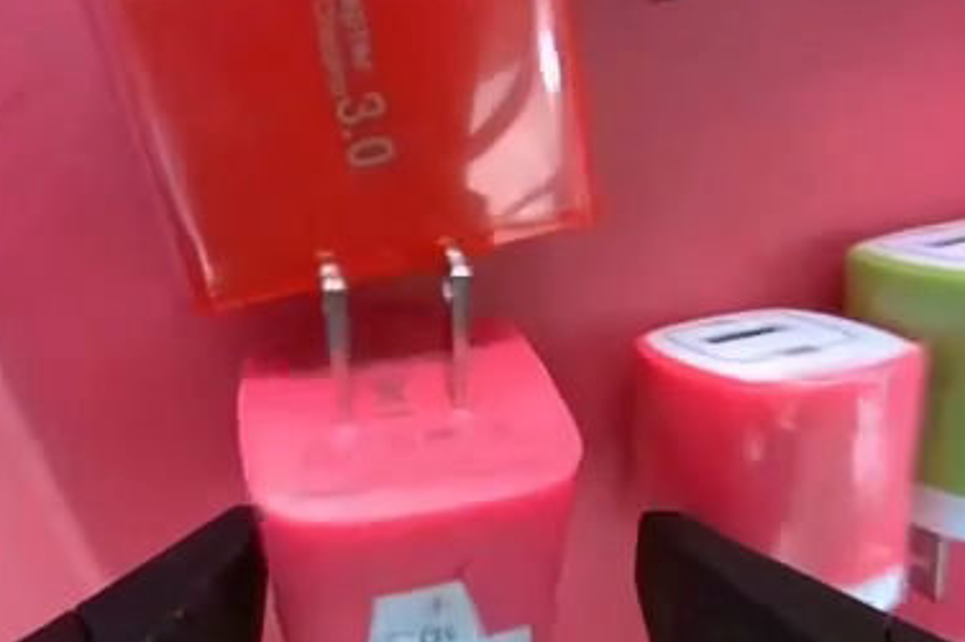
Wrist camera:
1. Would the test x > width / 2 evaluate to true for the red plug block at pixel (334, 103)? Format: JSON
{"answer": "no"}
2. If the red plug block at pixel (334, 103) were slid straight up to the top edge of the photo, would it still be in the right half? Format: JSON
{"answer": "no"}
